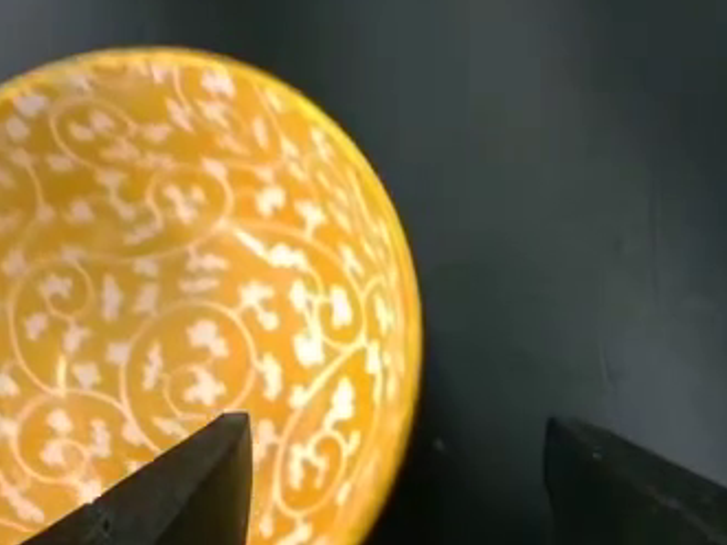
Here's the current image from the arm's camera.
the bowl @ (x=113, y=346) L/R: Left
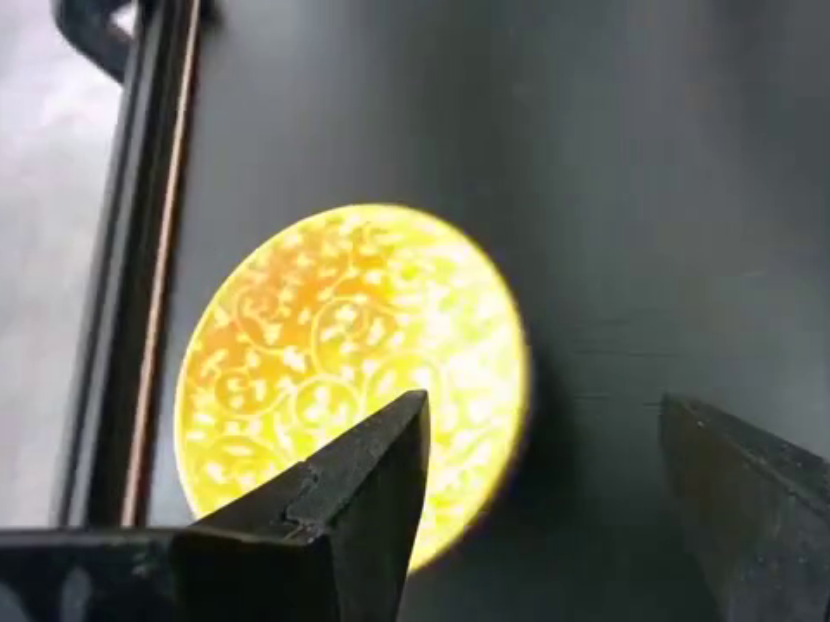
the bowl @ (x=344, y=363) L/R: Left
